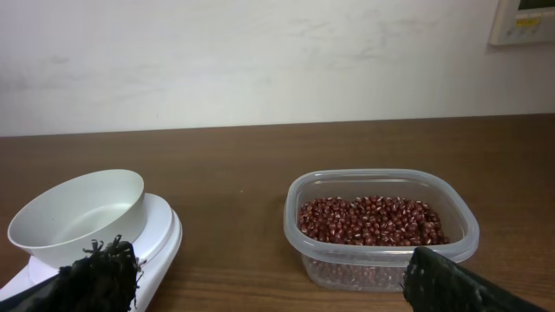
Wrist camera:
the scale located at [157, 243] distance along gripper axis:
15.5 cm
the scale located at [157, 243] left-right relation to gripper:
left
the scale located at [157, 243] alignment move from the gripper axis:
12.4 cm left, 13.3 cm down
